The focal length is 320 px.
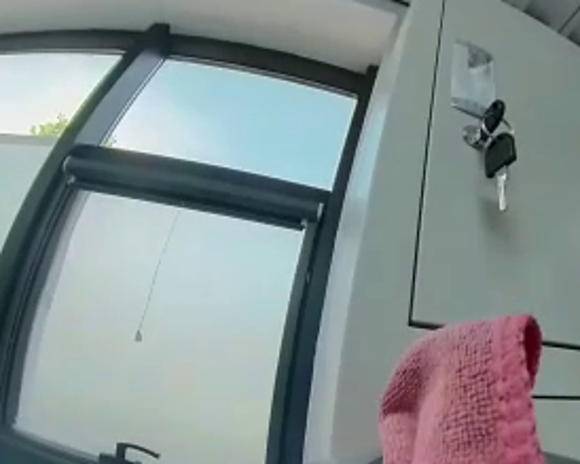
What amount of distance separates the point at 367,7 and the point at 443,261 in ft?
4.09

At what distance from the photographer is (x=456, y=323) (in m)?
0.14

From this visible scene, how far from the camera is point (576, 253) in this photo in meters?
0.16

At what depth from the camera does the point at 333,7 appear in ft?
3.69

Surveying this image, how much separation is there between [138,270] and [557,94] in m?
0.99

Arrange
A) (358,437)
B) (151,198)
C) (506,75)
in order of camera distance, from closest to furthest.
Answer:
(358,437)
(506,75)
(151,198)

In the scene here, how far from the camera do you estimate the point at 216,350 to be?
2.707ft

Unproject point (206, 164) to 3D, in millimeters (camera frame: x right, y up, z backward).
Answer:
(-260, 207, -1066)

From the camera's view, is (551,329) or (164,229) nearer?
(551,329)

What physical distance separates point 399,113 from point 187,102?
47.95 inches

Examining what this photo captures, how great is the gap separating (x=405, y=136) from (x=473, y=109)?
2.86 inches

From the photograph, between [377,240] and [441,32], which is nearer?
[377,240]

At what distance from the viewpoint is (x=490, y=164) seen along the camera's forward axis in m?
0.16

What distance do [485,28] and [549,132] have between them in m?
0.15

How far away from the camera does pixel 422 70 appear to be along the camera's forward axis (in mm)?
230

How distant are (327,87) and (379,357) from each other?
1352 mm

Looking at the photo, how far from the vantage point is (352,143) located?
113.4 cm

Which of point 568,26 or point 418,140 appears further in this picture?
point 568,26

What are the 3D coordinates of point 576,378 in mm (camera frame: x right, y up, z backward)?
(158, -83, -118)

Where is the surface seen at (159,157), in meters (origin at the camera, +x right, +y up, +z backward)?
(-0.410, 0.231, -1.076)

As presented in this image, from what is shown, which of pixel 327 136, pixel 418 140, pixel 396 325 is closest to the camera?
pixel 396 325

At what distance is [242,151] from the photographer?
3.708 ft

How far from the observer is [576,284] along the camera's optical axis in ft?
0.48
